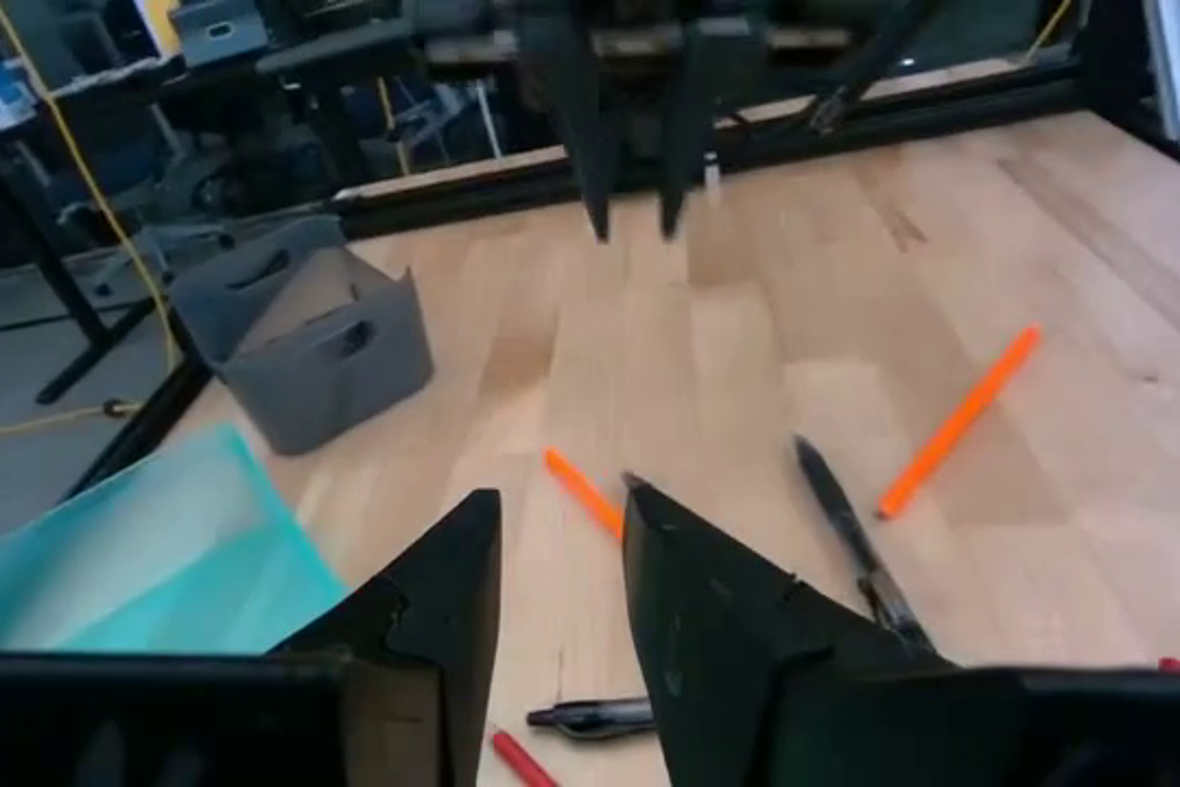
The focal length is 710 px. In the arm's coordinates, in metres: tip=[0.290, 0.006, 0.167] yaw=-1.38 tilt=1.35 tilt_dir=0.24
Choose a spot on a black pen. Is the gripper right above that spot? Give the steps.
Black pen: pixel (879, 589)
Spot straight below the gripper: below the picture
Offset right in the picture ~ 0.104 m
Offset up in the picture ~ 0.112 m
Picture right, in the arm's axes = (cos(yaw), sin(yaw)) = (cos(-1.38), sin(-1.38)) = (0.190, -0.982)
Picture up, in the arm's axes = (-sin(yaw), cos(yaw)) = (0.982, 0.190)
Move = offset right * picture right + offset up * picture up = 0.104 * (0.190, -0.982) + 0.112 * (0.982, 0.190) = (0.130, -0.081) m
Target = tip + move = (0.290, 0.006) + (0.130, -0.081) = (0.420, -0.075) m
Distance to move = sqrt(0.130**2 + (-0.081)**2) = 0.153 m
Lined up (within 0.02 m)? 0.153 >= 0.02, so no
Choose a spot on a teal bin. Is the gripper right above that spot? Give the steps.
Teal bin: pixel (171, 565)
Spot straight below the gripper: below the picture
Offset right in the picture ~ -0.245 m
Offset up in the picture ~ 0.205 m
Picture right, in the arm's axes = (cos(yaw), sin(yaw)) = (cos(-1.38), sin(-1.38)) = (0.190, -0.982)
Picture up, in the arm's axes = (-sin(yaw), cos(yaw)) = (0.982, 0.190)
Move = offset right * picture right + offset up * picture up = -0.245 * (0.190, -0.982) + 0.205 * (0.982, 0.190) = (0.155, 0.280) m
Target = tip + move = (0.290, 0.006) + (0.155, 0.280) = (0.445, 0.286) m
Distance to move = sqrt(0.155**2 + 0.280**2) = 0.320 m
Lined up (within 0.02 m)? 0.320 >= 0.02, so no
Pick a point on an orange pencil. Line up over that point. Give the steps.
Orange pencil: pixel (986, 390)
Spot straight below the gripper: below the picture
Offset right in the picture ~ 0.200 m
Offset up in the picture ~ 0.215 m
Picture right, in the arm's axes = (cos(yaw), sin(yaw)) = (cos(-1.38), sin(-1.38)) = (0.190, -0.982)
Picture up, in the arm's axes = (-sin(yaw), cos(yaw)) = (0.982, 0.190)
Move = offset right * picture right + offset up * picture up = 0.200 * (0.190, -0.982) + 0.215 * (0.982, 0.190) = (0.249, -0.156) m
Target = tip + move = (0.290, 0.006) + (0.249, -0.156) = (0.539, -0.150) m
Distance to move = sqrt(0.249**2 + (-0.156)**2) = 0.294 m
Lined up before moving (within 0.02 m)? 0.294 >= 0.02, so no
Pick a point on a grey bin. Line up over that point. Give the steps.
Grey bin: pixel (341, 368)
Spot straight below the gripper: below the picture
Offset right in the picture ~ -0.140 m
Offset up in the picture ~ 0.299 m
Picture right, in the arm's axes = (cos(yaw), sin(yaw)) = (cos(-1.38), sin(-1.38)) = (0.190, -0.982)
Picture up, in the arm's axes = (-sin(yaw), cos(yaw)) = (0.982, 0.190)
Move = offset right * picture right + offset up * picture up = -0.140 * (0.190, -0.982) + 0.299 * (0.982, 0.190) = (0.267, 0.194) m
Target = tip + move = (0.290, 0.006) + (0.267, 0.194) = (0.557, 0.200) m
Distance to move = sqrt(0.267**2 + 0.194**2) = 0.330 m
Lined up before moving (within 0.02 m)? 0.330 >= 0.02, so no
